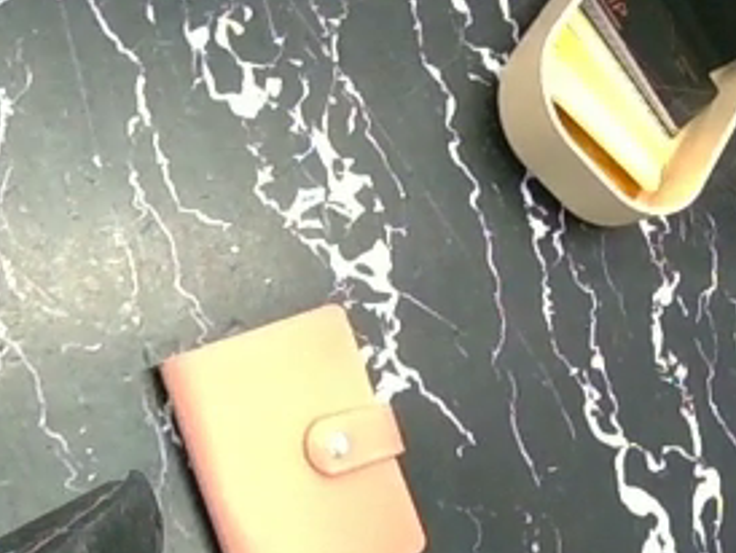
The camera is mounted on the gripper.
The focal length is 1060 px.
Question: Find out if the point at column 73, row 546 is farther than 30 centimetres from the camera
a: Yes b: No
Answer: b

Question: Find out if the point at column 261, row 519 is farther than 30 centimetres from the camera
a: Yes b: No
Answer: a

Question: Find out if the point at column 173, row 302 is farther than 30 centimetres from the camera
a: No b: Yes
Answer: b

Question: Find out if the point at column 342, row 65 is farther than 70 centimetres from the camera
a: No b: Yes
Answer: a

Question: Find out if the point at column 484, row 288 is farther than 20 centimetres from the camera
a: Yes b: No
Answer: a

